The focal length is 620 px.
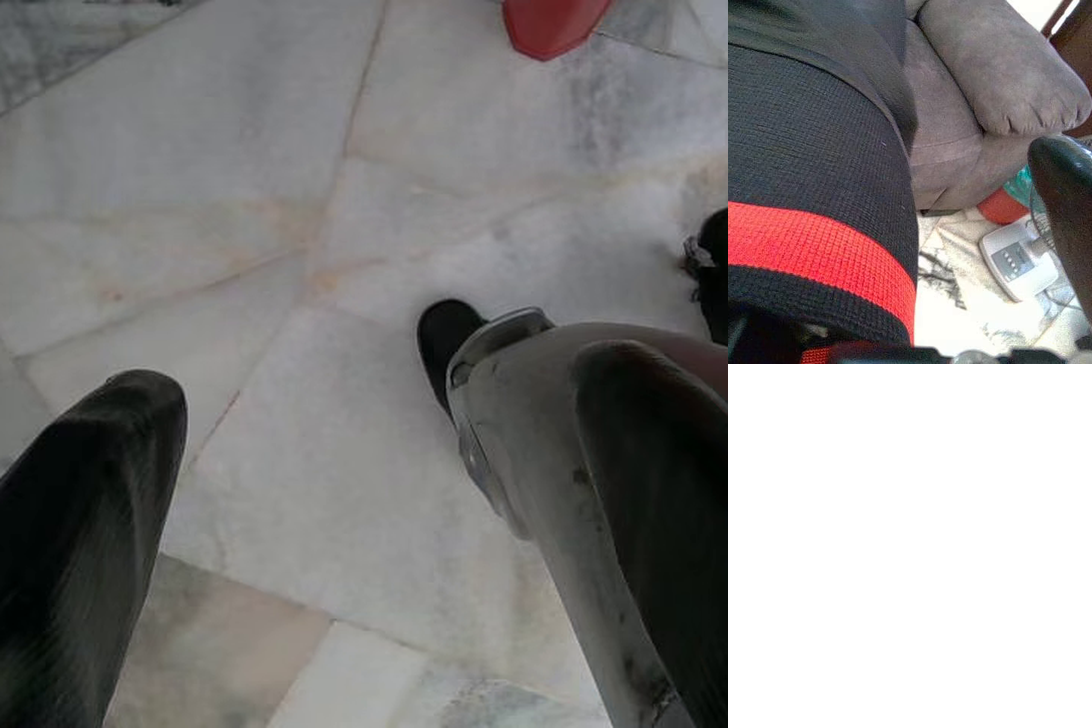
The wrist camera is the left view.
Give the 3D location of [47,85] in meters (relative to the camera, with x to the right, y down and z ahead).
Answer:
(-0.311, -0.274, 0.592)

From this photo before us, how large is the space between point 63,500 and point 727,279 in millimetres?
622

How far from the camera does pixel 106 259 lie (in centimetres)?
61.2

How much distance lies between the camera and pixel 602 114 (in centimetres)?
57.6

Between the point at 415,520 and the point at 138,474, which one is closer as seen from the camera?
the point at 138,474

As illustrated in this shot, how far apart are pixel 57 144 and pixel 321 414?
1.238ft

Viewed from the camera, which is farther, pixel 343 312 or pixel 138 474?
pixel 343 312

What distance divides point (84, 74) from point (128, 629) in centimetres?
64.5

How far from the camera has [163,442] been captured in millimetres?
88

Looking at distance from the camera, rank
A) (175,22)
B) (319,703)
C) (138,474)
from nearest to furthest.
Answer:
1. (138,474)
2. (175,22)
3. (319,703)

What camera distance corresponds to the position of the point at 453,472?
616 millimetres

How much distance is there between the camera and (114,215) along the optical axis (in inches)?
23.81

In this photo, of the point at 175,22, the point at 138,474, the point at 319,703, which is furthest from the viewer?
the point at 319,703

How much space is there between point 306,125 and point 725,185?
39.5cm

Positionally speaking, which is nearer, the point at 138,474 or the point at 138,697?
the point at 138,474

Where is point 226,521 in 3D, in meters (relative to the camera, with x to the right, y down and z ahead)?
(-0.143, 0.166, 0.638)

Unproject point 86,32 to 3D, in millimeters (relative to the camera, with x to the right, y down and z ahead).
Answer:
(-267, -320, 582)

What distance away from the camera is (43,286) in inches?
24.39

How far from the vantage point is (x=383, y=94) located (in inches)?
22.76

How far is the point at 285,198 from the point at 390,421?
0.241 meters

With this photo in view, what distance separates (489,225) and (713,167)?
0.691 feet

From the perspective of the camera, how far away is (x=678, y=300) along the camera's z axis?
59.4 cm

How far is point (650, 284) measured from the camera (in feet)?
1.946
